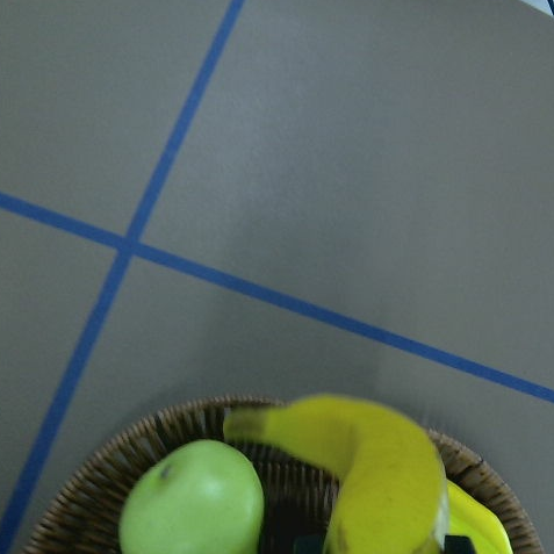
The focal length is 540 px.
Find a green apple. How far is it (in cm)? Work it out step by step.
Position in the image: (198, 504)
Opposite edges: (128, 497), (263, 497)
Size in the image = 263 - 128 = 135 px
Physical size ≈ 6.5 cm
Depth = focal length · physical size / size in the image = 540 · 6.5 / 135 = 26.0 cm
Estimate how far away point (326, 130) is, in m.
0.415
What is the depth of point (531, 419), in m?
0.401
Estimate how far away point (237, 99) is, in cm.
39.8
